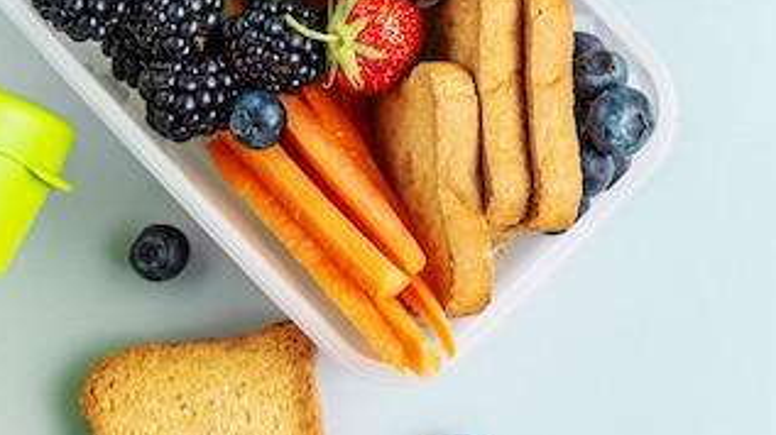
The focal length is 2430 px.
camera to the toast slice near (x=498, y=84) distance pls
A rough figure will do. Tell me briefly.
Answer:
Depth: 70 cm.
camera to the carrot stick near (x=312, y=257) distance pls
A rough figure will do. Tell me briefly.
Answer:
Depth: 71 cm.
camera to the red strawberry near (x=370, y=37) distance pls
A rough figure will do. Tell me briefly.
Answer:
Depth: 71 cm.
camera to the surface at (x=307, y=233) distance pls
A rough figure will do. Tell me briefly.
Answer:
Depth: 71 cm.
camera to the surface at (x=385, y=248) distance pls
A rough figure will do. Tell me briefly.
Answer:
Depth: 71 cm.
